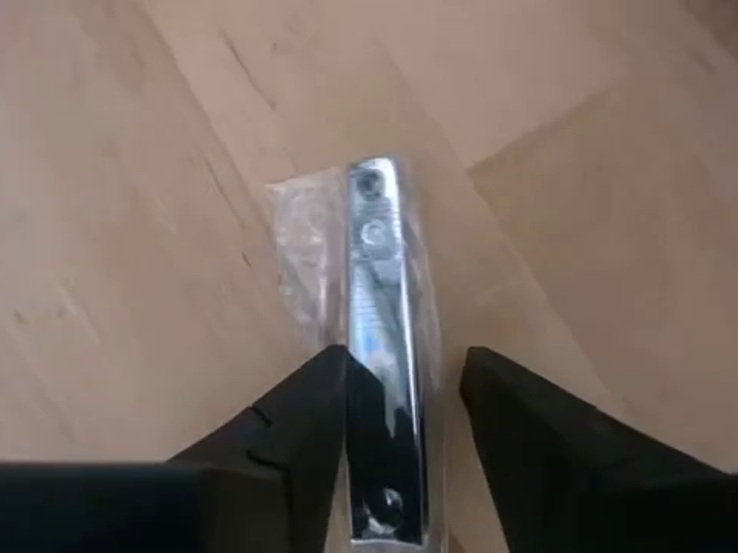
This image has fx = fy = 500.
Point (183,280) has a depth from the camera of 10.2 centimetres.
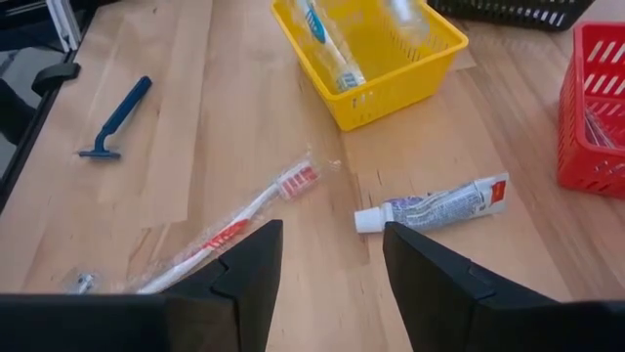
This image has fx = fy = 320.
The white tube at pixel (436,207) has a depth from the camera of 20.6 centimetres.
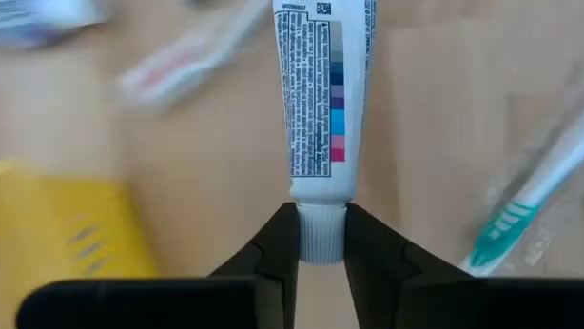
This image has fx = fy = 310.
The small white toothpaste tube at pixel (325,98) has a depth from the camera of 9.5 centimetres.
